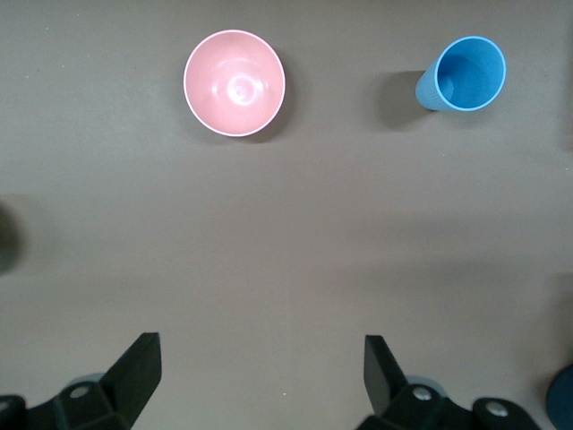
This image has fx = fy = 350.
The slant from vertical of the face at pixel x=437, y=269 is 90°.
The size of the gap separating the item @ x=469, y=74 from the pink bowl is 17.5 centimeters.
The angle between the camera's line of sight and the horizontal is 80°.
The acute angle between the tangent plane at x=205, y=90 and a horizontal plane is 46°.
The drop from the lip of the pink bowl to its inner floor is 4.4 centimeters.
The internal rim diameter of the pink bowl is 12.4 centimeters.
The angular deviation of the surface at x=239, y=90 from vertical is 83°.
